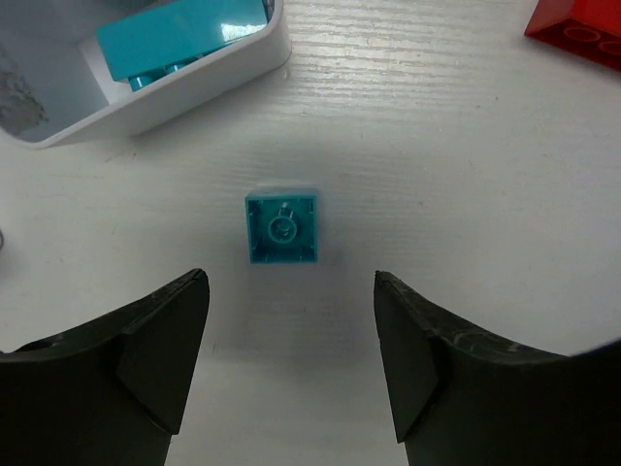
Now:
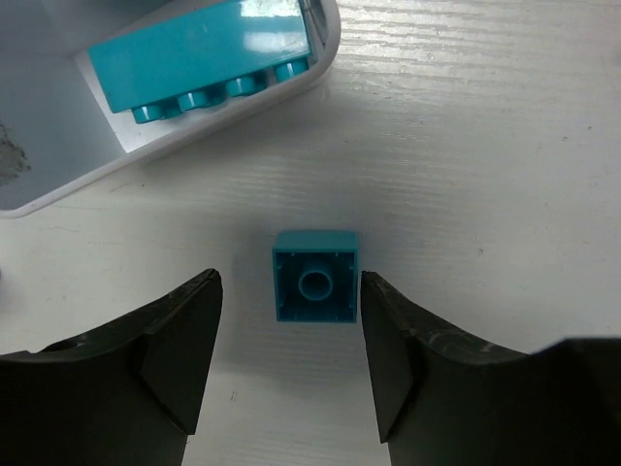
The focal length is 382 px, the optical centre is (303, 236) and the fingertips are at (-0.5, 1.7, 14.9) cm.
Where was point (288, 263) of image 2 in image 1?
[259, 211]
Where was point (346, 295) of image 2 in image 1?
[308, 237]
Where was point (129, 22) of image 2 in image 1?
[126, 15]
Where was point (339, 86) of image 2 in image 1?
[297, 67]
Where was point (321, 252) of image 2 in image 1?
[285, 199]
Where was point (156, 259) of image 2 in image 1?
[145, 221]
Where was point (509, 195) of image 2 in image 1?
[440, 155]
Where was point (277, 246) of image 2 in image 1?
[248, 195]
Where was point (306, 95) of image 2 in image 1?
[271, 74]
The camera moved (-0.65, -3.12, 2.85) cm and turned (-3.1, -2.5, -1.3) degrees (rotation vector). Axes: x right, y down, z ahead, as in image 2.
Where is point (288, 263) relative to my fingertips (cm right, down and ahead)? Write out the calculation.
Same point in image 1: (259, 211)
Lens distortion: small
Corrected for the turn = (259, 211) rotated by (3.1, 2.5, 1.3) degrees = (276, 189)
Parallax in y = 189 − 263 = -74 px
Pixels from centre = 189 − 236 = -47 px
Depth = (focal length × move down − pixels from centre × move ahead) ÷ parallax = (382 × (-3.12) − (-47) × 2.85) ÷ (-74) = (-1191.84 − (-133.95)) ÷ (-74) = -1057.89 ÷ (-74) = 14.3 cm
Right of the camera = (x − centre x) × depth ÷ focal length = (288 − 303) × 14.3 ÷ 382 = -0.6 cm
Down from the camera = (y − centre y) × depth ÷ focal length = (263 − 236) × 14.3 ÷ 382 = 1.0 cm
Offset = (right, down, depth) − fingertips = (-0.6, 1.0, 14.3) − (-0.5, 1.7, 14.9) = (-0.1, -0.7, -0.6) cm
Between the fingers? yes
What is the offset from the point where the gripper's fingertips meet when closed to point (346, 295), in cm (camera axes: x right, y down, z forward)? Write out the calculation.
Same point in image 1: (308, 237)
Lens distortion: small
Corrected for the turn = (308, 237) rotated by (3.1, 2.5, 1.3) degrees = (325, 217)
Parallax in y = 217 − 295 = -78 px
Pixels from centre = 217 − 236 = -19 px
Depth = (focal length × move down − pixels from centre × move ahead) ÷ parallax = (382 × (-3.12) − (-19) × 2.85) ÷ (-78) = (-1191.84 − (-54.15)) ÷ (-78) = -1137.69 ÷ (-78) = 14.6 cm
Right of the camera = (x − centre x) × depth ÷ focal length = (346 − 303) × 14.6 ÷ 382 = 1.6 cm
Down from the camera = (y − centre y) × depth ÷ focal length = (295 − 236) × 14.6 ÷ 382 = 2.3 cm
Offset = (right, down, depth) − fingertips = (1.6, 2.3, 14.6) − (-0.5, 1.7, 14.9) = (2.1, 0.6, -0.3) cm
Between the fingers? maybe
